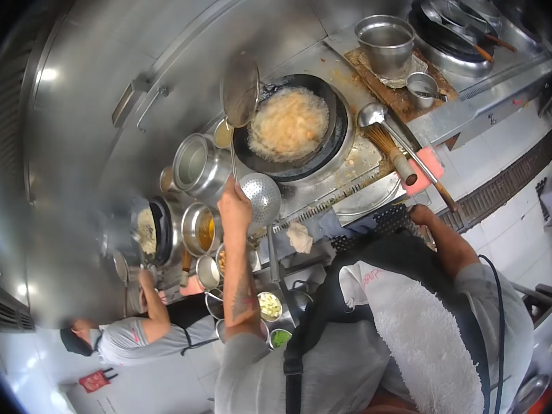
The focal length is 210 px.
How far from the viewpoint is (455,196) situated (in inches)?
42.81

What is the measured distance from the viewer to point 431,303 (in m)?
0.160

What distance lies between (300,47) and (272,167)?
0.823 meters

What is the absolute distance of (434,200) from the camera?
3.823ft

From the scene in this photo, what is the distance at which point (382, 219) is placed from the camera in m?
1.347

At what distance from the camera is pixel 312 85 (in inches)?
28.74

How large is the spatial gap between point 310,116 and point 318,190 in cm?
30.9

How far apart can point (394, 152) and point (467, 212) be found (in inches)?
41.54

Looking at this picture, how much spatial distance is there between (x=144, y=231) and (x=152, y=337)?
88.7cm

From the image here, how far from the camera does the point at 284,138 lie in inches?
30.65

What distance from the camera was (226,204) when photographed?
0.447m

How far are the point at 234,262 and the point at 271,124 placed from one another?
0.595 metres

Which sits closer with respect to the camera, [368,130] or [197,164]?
[368,130]

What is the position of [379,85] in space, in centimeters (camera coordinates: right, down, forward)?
(42.4, -51.0, 69.7)

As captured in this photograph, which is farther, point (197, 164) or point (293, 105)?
point (197, 164)

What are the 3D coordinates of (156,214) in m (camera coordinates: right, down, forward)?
(-0.767, 0.042, 1.205)

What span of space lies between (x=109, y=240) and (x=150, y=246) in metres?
0.605

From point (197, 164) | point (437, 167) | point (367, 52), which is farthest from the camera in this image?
point (197, 164)

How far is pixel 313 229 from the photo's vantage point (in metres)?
0.745

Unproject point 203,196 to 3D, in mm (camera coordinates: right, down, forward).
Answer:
(-407, -60, 1148)

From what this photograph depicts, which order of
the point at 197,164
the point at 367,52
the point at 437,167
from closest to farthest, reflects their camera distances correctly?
the point at 437,167, the point at 367,52, the point at 197,164

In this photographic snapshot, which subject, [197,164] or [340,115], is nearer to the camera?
[340,115]

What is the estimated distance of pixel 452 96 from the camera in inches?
21.18
